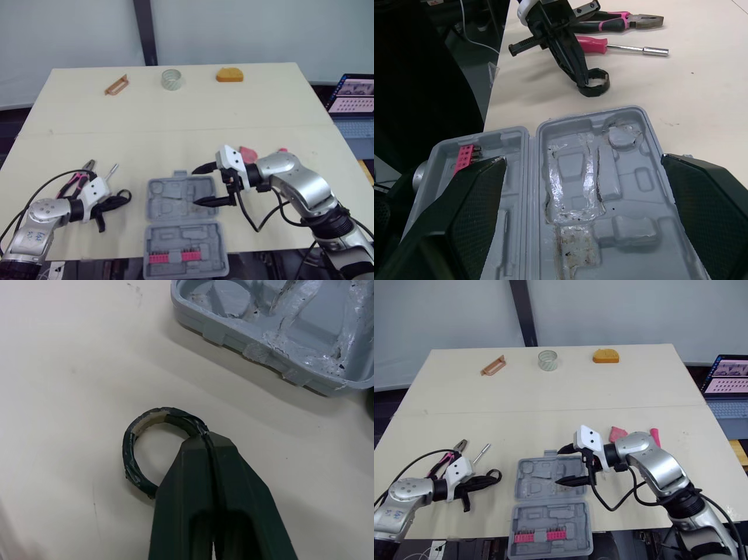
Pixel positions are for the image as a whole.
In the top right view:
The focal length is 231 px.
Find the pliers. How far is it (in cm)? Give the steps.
Pixel: (613, 19)
Endpoints: (617, 12), (618, 32)
Size in pixels = sqrt((618 - 617)^2 + (32 - 12)^2) = 20 px
True size: about 3.3 cm
Depth = focal length * true size / size in pixels = 231 * 3.3 / 20 = 38.1 cm
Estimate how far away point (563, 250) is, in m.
0.186
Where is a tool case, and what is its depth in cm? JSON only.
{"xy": [596, 169], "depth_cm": 22.7}
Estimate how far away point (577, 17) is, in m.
0.285
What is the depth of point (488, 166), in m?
0.080
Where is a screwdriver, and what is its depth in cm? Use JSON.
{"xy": [593, 42], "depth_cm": 34.1}
